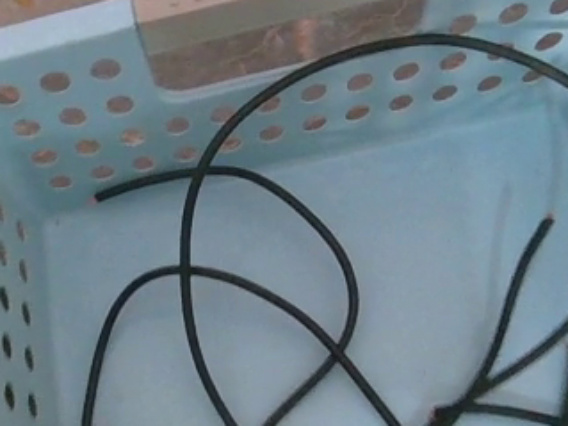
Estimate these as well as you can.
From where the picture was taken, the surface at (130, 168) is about nine inches away.
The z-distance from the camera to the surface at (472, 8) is eight inches.
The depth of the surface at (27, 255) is nine inches.
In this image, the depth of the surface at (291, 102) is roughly nine inches.
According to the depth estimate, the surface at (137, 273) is nine inches from the camera.
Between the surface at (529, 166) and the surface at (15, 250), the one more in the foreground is the surface at (15, 250).
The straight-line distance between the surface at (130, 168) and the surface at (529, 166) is five inches.
